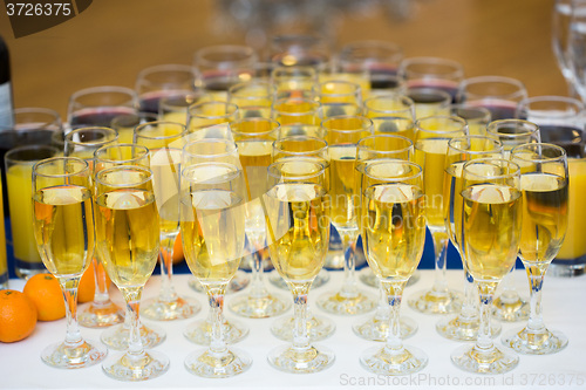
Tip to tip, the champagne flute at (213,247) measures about 0.2 m.
